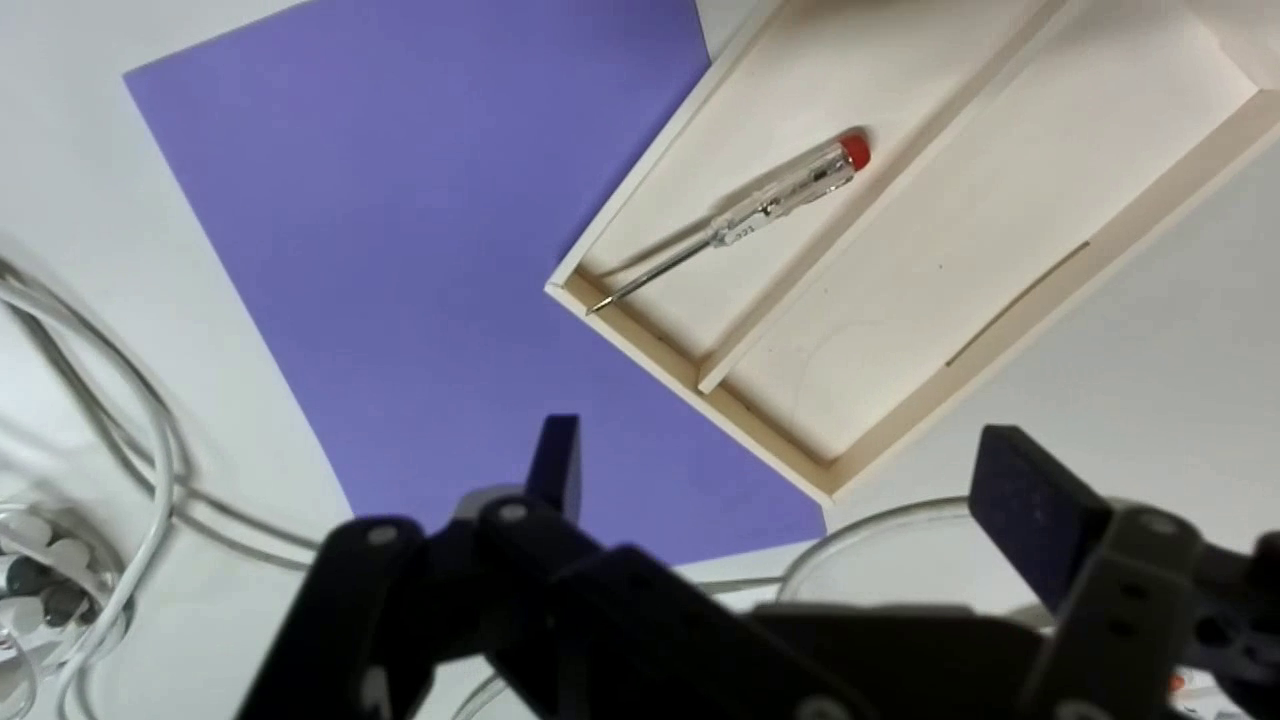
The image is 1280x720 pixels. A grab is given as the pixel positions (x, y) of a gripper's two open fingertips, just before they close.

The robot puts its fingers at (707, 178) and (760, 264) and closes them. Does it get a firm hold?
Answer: Yes

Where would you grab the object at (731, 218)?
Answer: [[722, 167], [776, 257]]

